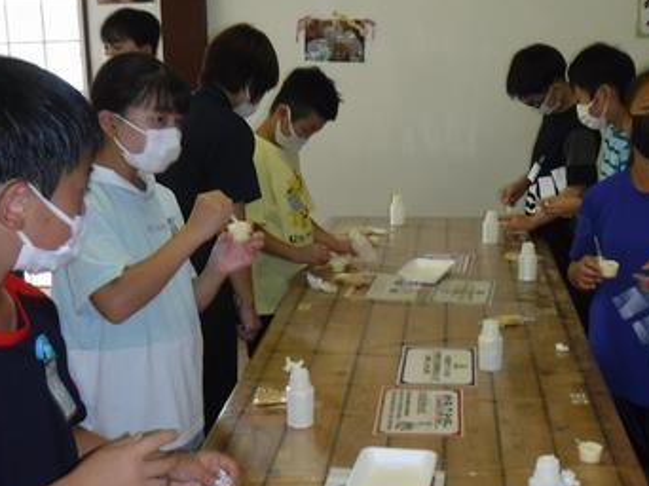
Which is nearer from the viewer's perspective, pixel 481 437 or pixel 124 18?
pixel 481 437

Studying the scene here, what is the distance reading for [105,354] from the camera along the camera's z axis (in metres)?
1.90

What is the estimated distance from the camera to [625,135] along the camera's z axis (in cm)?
318

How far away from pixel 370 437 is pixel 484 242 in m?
1.85

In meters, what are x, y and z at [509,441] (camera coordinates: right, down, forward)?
(0.34, 0.37, 1.73)

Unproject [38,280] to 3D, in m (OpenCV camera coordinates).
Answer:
(-1.53, 0.20, 5.10)

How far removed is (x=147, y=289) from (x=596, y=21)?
3763 millimetres

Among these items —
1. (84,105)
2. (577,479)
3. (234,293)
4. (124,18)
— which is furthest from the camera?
(124,18)

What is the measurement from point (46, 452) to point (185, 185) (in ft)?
4.70

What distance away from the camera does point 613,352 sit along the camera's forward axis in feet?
7.93

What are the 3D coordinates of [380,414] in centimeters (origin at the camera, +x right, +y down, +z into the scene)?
(11, 34, 187)

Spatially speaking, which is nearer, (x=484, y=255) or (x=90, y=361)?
(x=90, y=361)

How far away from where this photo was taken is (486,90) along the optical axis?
16.5 ft

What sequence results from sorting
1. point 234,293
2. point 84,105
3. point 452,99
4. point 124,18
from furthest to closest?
point 452,99, point 124,18, point 234,293, point 84,105

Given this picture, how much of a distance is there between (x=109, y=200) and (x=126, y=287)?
0.72 feet

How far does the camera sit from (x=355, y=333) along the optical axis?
2422mm

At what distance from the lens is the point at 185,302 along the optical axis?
2014 millimetres

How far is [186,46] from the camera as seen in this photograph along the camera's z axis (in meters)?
5.05

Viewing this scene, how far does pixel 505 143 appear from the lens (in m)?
5.09

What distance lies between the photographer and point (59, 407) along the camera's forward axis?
1.35 m

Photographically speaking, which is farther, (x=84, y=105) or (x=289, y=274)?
(x=289, y=274)

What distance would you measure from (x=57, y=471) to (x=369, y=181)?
13.2 ft

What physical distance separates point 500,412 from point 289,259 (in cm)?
116
